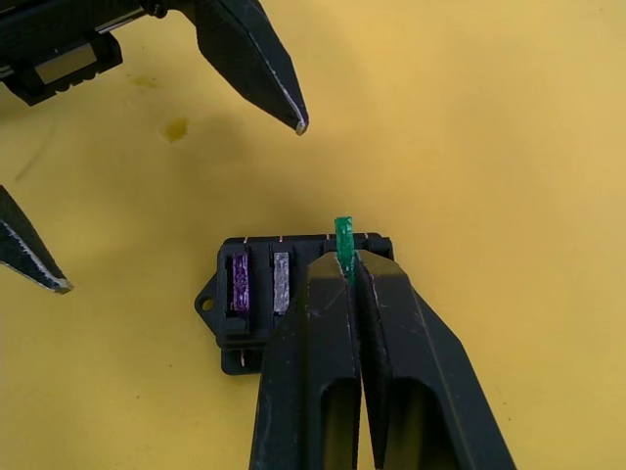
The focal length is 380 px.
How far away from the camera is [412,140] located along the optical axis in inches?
7.02

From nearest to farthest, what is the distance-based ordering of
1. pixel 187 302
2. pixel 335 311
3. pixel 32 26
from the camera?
pixel 335 311 < pixel 32 26 < pixel 187 302

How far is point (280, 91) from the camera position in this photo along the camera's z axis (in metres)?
0.116

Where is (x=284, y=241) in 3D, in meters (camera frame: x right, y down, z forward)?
(-0.011, 0.003, 0.142)

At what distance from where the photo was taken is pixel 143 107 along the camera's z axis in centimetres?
17.2

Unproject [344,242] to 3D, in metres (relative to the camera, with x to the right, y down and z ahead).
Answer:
(0.008, 0.002, 0.102)

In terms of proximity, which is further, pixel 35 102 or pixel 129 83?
pixel 129 83

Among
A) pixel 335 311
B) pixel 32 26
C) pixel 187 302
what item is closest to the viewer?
pixel 335 311

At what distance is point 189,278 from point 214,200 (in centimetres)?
3.4

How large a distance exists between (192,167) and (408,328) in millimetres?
128

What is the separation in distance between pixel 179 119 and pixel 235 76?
0.174 ft

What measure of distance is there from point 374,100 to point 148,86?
4.18 inches

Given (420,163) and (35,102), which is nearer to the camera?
(35,102)

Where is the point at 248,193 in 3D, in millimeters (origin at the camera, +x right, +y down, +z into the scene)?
(-28, -17, 162)

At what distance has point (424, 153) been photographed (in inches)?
6.94

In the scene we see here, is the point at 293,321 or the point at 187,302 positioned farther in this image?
the point at 187,302

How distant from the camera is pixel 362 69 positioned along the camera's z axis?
0.192 m

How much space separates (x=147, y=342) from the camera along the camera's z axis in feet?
0.454

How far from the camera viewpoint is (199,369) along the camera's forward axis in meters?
0.137

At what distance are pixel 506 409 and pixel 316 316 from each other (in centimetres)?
11.1

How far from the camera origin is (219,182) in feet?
0.535

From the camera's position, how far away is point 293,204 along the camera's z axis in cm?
16.2

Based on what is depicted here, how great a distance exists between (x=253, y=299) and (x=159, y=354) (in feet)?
0.135
